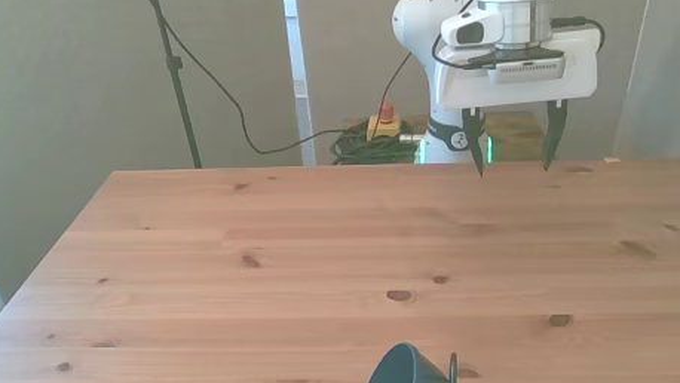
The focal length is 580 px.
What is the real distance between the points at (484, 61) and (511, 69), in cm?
3.5
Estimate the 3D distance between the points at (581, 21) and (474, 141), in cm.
18.8
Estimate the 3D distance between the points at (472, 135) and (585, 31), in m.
0.179
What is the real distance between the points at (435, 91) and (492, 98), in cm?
7.0
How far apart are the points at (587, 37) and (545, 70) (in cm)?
5.8
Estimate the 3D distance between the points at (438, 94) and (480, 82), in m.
0.052
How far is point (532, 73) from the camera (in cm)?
70.1
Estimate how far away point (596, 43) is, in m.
0.687
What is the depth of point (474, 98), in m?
0.715
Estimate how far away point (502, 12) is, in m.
0.650
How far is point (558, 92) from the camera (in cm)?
71.2
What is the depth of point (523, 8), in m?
0.643
